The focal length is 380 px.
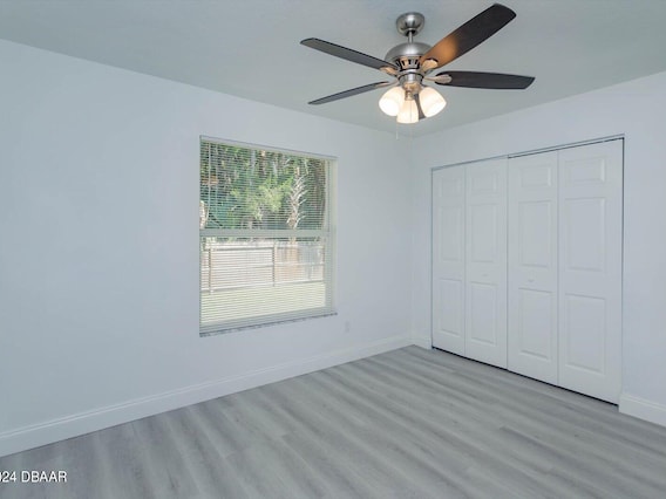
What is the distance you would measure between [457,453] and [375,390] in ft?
3.43

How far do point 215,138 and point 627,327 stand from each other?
3.61 m

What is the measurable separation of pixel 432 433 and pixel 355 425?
1.74ft

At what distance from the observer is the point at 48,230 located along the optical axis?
2550mm

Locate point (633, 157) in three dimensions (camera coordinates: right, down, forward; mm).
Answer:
(2268, -695, 2748)

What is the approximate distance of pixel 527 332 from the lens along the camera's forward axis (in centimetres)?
349

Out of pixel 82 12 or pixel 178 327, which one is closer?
pixel 82 12

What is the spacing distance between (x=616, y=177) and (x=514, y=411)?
1.99m

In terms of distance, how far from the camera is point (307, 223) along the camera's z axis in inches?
151

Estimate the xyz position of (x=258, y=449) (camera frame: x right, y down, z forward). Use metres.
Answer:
(-0.47, 1.27, 2.42)

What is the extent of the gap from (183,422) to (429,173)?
3452 millimetres

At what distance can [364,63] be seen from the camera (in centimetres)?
182

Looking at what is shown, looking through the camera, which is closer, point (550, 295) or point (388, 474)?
point (388, 474)

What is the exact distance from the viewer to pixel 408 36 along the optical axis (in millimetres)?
2105

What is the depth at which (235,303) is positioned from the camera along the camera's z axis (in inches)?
134

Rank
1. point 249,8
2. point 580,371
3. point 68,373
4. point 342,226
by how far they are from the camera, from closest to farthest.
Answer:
point 249,8, point 68,373, point 580,371, point 342,226

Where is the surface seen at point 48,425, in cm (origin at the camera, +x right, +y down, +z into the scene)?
(-184, 115, 254)

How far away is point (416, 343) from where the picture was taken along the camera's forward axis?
14.9 feet

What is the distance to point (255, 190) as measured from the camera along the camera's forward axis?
11.4 feet

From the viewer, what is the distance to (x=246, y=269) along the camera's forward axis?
347cm

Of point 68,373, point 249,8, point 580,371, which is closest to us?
point 249,8

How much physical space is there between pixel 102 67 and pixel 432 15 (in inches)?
88.4
